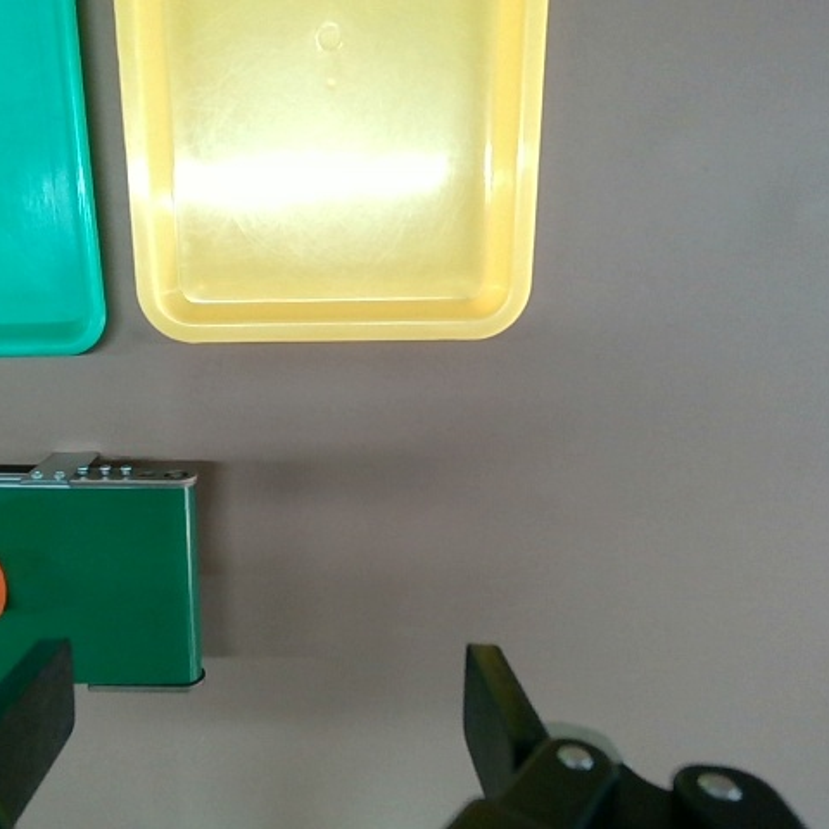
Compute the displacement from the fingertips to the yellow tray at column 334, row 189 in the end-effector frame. I can touch the yellow tray at column 334, row 189 with my fingertips by moving 0.02m to the right, 0.18m up and 0.32m forward.
